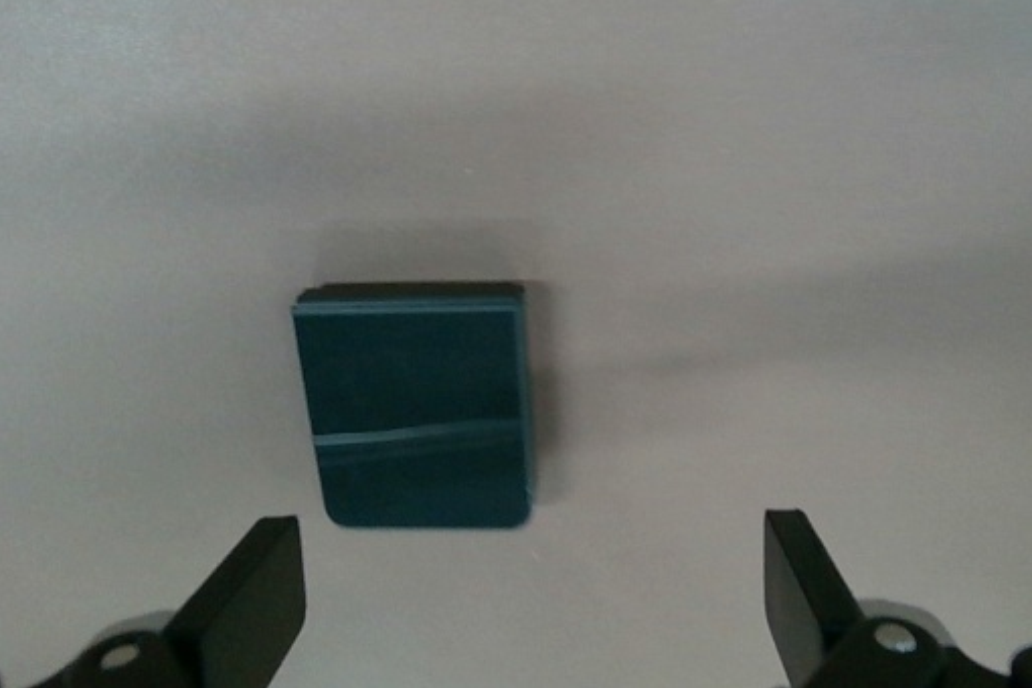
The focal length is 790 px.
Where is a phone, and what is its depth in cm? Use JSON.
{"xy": [419, 407], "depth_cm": 24.1}
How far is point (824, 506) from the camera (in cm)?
26.6
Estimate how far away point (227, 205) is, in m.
0.244
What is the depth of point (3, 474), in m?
0.279
